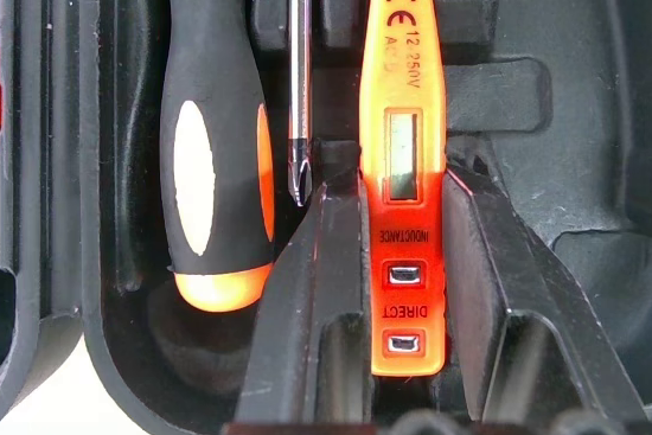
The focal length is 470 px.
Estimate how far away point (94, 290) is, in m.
0.094
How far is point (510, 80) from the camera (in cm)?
11.9
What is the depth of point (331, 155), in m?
0.108
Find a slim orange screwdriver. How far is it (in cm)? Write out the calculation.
Location: (400, 170)
Endpoints: (360, 124), (445, 124)
Size in the image = 445 − 360 = 85 px
Actual size ≈ 1.7 cm
Distance from the camera = focal length × actual size ÷ size in the image = 470 × 1.7 ÷ 85 = 9.4 cm
